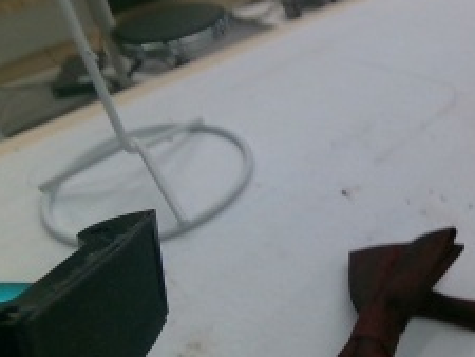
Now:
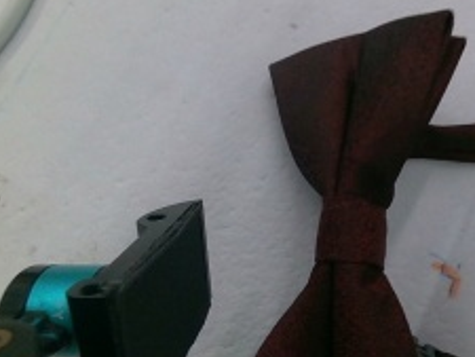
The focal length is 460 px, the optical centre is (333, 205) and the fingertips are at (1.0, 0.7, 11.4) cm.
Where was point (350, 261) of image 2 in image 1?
[370, 338]
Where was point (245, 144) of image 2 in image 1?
[323, 292]
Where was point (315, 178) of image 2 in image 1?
[360, 301]
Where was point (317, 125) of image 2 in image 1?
[368, 277]
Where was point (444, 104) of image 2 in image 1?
[454, 293]
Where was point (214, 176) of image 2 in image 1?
[297, 306]
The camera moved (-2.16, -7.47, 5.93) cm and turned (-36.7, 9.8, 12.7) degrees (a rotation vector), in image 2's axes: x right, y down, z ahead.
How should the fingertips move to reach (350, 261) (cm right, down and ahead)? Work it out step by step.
Same point in image 1: (370, 338)
Lens distortion: small
Without the rotation = (370, 338) rotated by (36.7, -9.8, -12.7) degrees = (284, 31)
Shift in y = 31 - 261 = -230 px
Pixels from centre = 31 - 205 = -174 px
Depth = (focal length × move down - pixels from centre × move ahead) / shift = (460 × (-7.47) - (-174) × 5.93) / (-230) = (-3436.2 - (-1031.82)) / (-230) = -2404.38 / (-230) = 10.5 cm
Right of the camera = (x - centre x) × depth / focal length = (350 - 333) × 10.5 / 460 = 0.4 cm
Down from the camera = (y - centre y) × depth / focal length = (261 - 205) × 10.5 / 460 = 1.3 cm
Offset = (right, down, depth) - fingertips = (0.4, 1.3, 10.5) - (1.0, 0.7, 11.4) = (-0.6, 0.6, -0.9) cm
Would the fingertips close on that exact spot? yes
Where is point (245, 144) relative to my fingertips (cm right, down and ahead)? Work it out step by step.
Same point in image 1: (323, 292)
Lens distortion: small
Without the rotation = (323, 292) rotated by (36.7, -9.8, -12.7) degrees = (222, -8)
Shift in y = -8 - 144 = -152 px
Pixels from centre = -8 - 205 = -213 px
Depth = (focal length × move down - pixels from centre × move ahead) / shift = (460 × (-7.47) - (-213) × 5.93) / (-152) = (-3436.2 - (-1263.09)) / (-152) = -2173.11 / (-152) = 14.3 cm
Right of the camera = (x - centre x) × depth / focal length = (245 - 333) × 14.3 / 460 = -2.7 cm
Down from the camera = (y - centre y) × depth / focal length = (144 - 205) × 14.3 / 460 = -1.9 cm
Offset = (right, down, depth) - fingertips = (-2.7, -1.9, 14.3) - (1.0, 0.7, 11.4) = (-3.7, -2.6, 2.9) cm
Would the fingertips close on that exact spot? no
